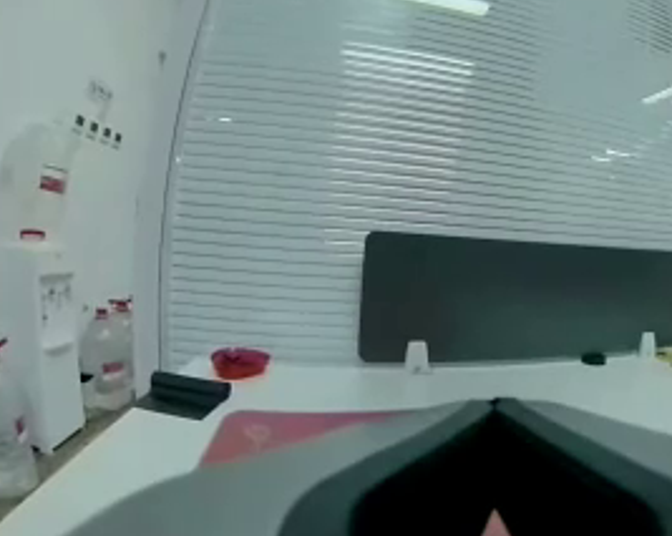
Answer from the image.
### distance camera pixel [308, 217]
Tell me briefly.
In this image, the depth of pixel [308, 217] is roughly 73.0 cm.

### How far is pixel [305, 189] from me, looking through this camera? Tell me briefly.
Looking through the camera, pixel [305, 189] is about 72.6 cm away.

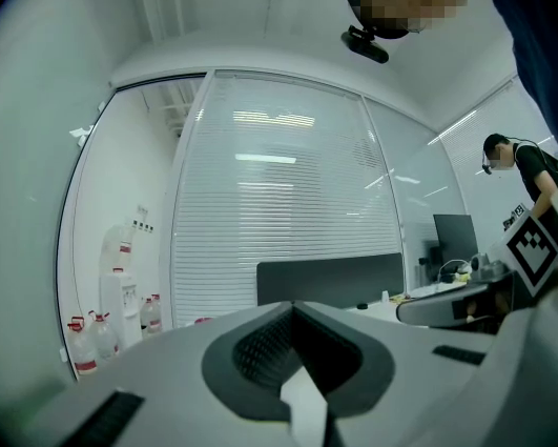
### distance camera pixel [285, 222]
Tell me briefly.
In this image, the depth of pixel [285, 222] is roughly 73.8 cm.

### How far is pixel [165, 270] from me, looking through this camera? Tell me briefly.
Looking through the camera, pixel [165, 270] is about 58.5 cm away.

